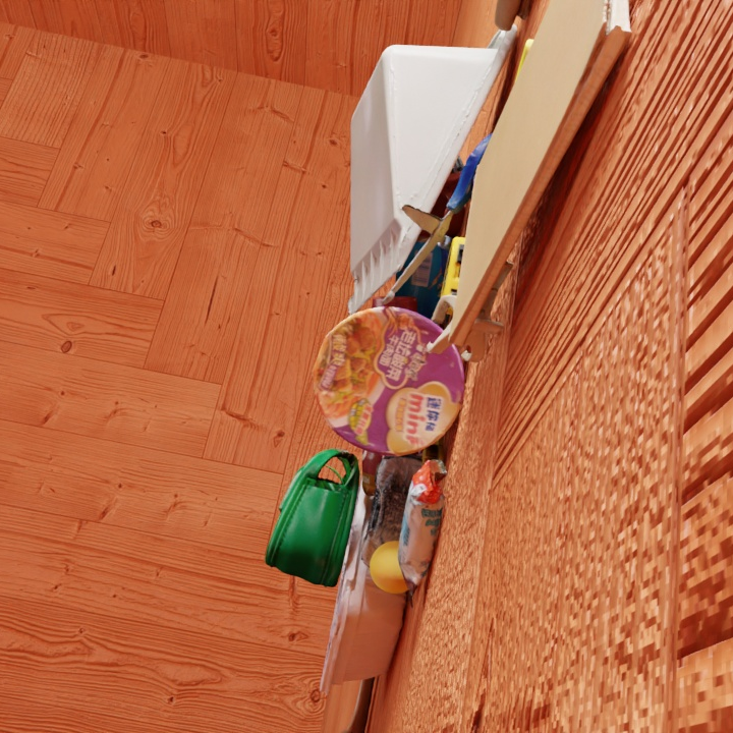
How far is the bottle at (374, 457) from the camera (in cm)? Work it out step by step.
Endpoints: (405, 297), (365, 491)
True span ≈ 17.5 cm
Apparent span = √((405 - 365)² + (491 - 297)²) = 198 px
Focal length ≈ 930 px
Depth = focal length · true span / apparent span = 930 · 17.5 / 198 = 82.2 cm
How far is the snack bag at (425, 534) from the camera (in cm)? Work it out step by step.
Endpoints: (435, 458), (410, 593)
True span ≈ 9.8 cm
Apparent span = √((435 - 410)² + (593 - 458)²) = 137 px
Depth = focal length · true span / apparent span = 930 · 9.8 / 137 = 66.5 cm
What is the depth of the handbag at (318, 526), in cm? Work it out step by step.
Endpoints: (339, 449), (298, 577)
True span ≈ 12.0 cm
Apparent span = √((339 - 298)² + (577 - 449)²) = 134 px
Depth = focal length · true span / apparent span = 930 · 12.0 / 134 = 83.3 cm
